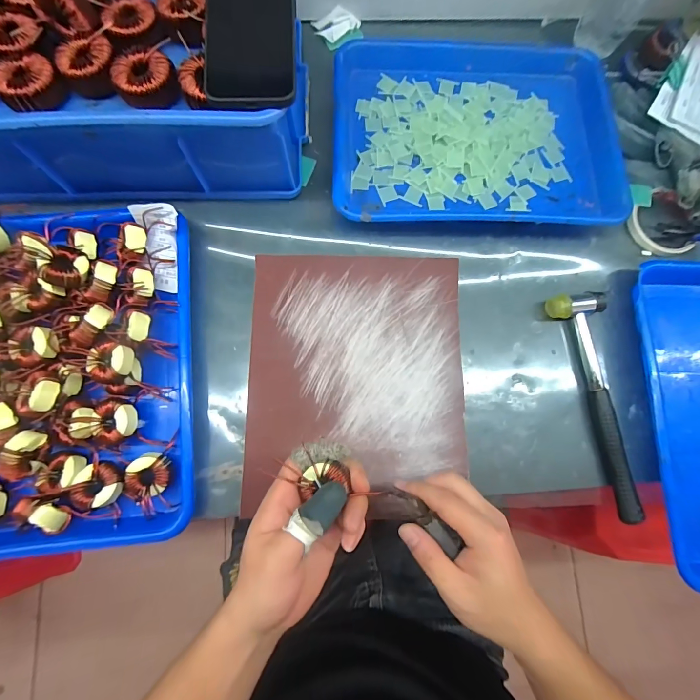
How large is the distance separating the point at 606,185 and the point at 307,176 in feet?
1.151

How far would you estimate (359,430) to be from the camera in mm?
378

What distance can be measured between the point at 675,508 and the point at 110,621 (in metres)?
1.502

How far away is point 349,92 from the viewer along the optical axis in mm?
442

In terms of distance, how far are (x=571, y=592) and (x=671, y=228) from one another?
3.322 feet

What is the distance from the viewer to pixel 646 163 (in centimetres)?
44.1

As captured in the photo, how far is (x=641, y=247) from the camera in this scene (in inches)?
16.85

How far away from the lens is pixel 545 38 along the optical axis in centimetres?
48.1

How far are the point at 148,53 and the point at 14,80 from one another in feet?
0.362

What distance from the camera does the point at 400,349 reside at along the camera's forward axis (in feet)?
1.300

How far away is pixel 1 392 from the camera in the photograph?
0.324 metres

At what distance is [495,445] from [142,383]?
367mm

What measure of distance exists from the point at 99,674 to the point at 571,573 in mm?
1423

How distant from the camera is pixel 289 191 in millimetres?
409

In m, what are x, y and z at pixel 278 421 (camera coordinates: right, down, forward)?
(-0.074, 0.074, 0.371)

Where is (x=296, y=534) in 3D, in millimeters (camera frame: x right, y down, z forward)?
(-38, 130, 251)

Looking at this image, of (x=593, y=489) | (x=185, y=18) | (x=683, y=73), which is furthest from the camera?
(x=683, y=73)

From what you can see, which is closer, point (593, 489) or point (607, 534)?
point (593, 489)

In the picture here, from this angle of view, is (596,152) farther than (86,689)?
No

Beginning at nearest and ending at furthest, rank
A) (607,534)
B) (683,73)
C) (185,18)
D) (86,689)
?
(185,18), (683,73), (607,534), (86,689)

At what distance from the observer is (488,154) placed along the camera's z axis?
42.7 centimetres

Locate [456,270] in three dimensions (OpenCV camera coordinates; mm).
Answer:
(121, -91, 408)

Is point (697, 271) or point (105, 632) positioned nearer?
point (697, 271)
